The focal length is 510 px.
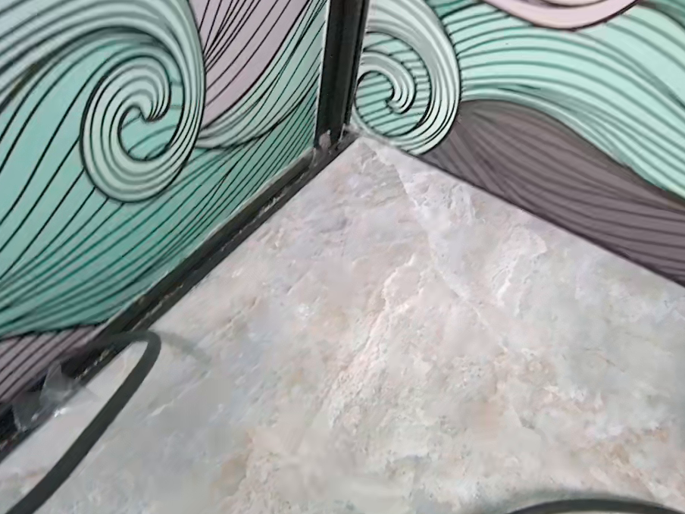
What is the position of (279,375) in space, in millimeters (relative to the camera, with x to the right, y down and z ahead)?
(-41, 74, 333)

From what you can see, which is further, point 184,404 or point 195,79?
point 195,79

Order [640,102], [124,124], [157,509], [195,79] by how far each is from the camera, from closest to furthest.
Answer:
[157,509] → [124,124] → [195,79] → [640,102]

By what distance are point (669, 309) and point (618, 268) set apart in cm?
5.5

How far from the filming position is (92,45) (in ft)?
0.99

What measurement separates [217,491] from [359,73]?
434mm

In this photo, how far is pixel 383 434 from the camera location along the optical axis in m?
0.31

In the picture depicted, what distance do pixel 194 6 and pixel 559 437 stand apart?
36.4cm

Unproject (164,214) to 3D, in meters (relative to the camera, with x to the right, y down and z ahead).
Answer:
(-0.138, -0.029, 0.412)

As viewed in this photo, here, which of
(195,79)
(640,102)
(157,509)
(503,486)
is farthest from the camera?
(640,102)

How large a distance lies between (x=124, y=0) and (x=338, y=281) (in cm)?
21.4

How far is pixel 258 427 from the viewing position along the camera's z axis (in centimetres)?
30.5

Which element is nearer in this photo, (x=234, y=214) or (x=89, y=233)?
(x=89, y=233)

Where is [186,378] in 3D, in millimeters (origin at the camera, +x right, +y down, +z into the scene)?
(-98, 73, 321)

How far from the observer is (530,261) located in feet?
1.49

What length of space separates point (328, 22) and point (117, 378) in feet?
1.23

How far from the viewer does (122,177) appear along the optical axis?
14.13 inches

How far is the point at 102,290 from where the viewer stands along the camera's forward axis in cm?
38.1

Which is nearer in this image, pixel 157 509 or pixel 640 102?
pixel 157 509

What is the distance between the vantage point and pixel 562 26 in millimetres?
458

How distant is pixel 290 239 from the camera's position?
16.72 inches

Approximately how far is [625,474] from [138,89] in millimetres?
394

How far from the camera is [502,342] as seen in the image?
0.38 m
